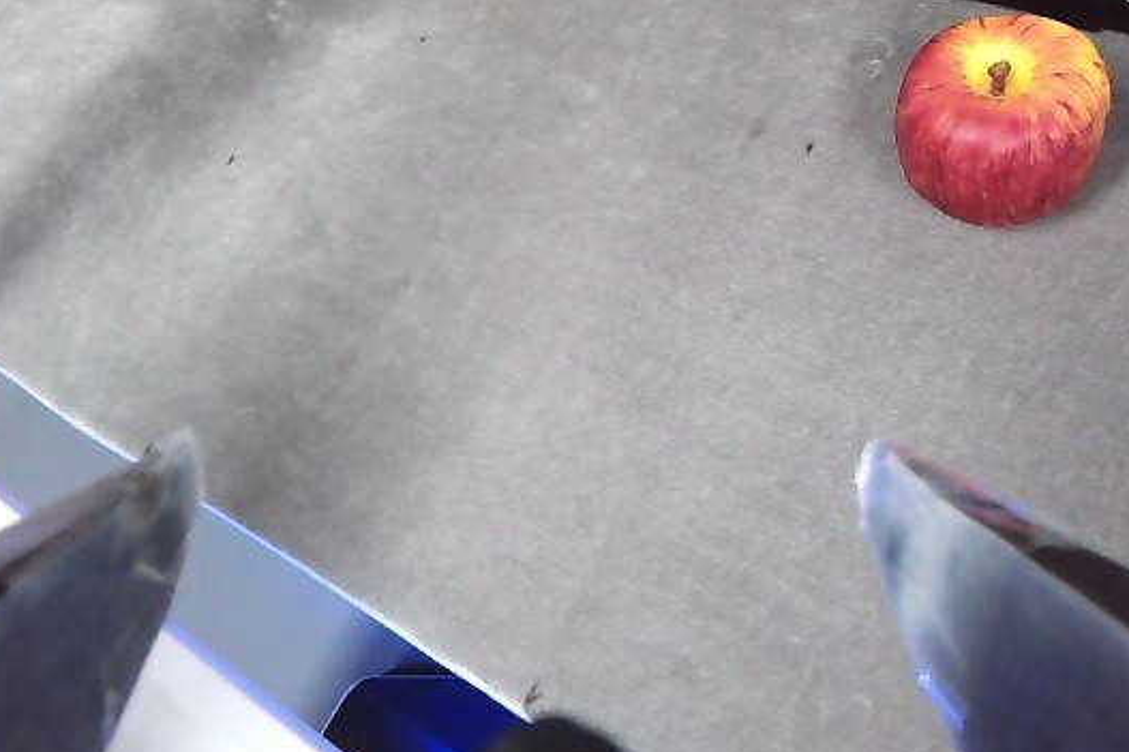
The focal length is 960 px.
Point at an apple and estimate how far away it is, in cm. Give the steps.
Location: (1003, 103)
Edges: (975, 220), (1027, 13)
Apparent size = √((1027 - 975)² + (220 - 13)²) = 213 px
Physical size ≈ 7.5 cm
Distance from the camera = focal length · physical size / apparent size = 960 · 7.5 / 213 = 33.8 cm
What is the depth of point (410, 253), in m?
0.455
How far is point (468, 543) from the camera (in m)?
0.386
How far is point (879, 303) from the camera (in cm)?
37.6
